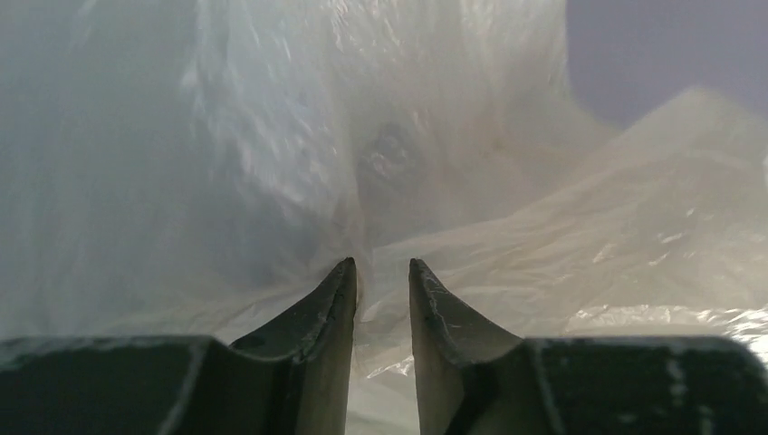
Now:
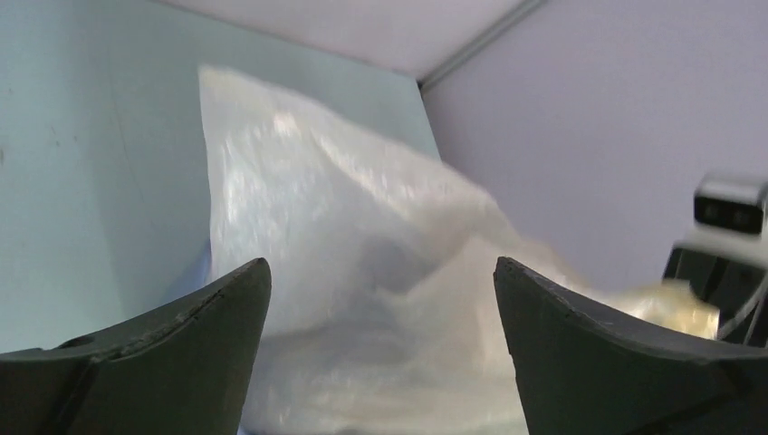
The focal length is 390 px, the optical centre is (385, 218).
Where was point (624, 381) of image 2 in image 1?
on the gripper
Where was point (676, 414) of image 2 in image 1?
on the gripper
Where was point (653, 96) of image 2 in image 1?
out of view
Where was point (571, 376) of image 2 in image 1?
on the gripper
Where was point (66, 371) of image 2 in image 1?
on the gripper
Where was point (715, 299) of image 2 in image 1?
out of view
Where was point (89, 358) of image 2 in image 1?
on the gripper
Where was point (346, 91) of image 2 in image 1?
out of view
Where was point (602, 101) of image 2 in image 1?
out of view
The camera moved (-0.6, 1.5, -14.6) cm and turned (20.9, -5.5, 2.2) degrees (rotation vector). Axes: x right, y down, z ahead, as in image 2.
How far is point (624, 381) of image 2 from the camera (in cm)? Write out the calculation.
Match in image 1: it moves with the camera, so can't triangulate
Depth ≈ 6.9 cm
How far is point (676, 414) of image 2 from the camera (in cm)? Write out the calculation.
Match in image 1: it moves with the camera, so can't triangulate
Depth ≈ 5.8 cm
